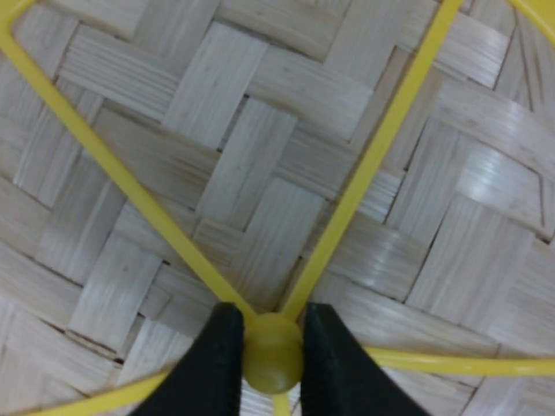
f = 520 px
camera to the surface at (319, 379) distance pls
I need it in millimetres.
Around 93 mm.
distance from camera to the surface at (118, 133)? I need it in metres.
Around 0.109 m.
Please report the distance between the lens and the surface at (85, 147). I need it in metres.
Around 0.108 m.
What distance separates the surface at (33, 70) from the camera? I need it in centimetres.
Around 10.8 cm.
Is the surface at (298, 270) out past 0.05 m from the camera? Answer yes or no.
Yes.
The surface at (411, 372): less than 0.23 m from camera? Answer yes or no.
Yes.
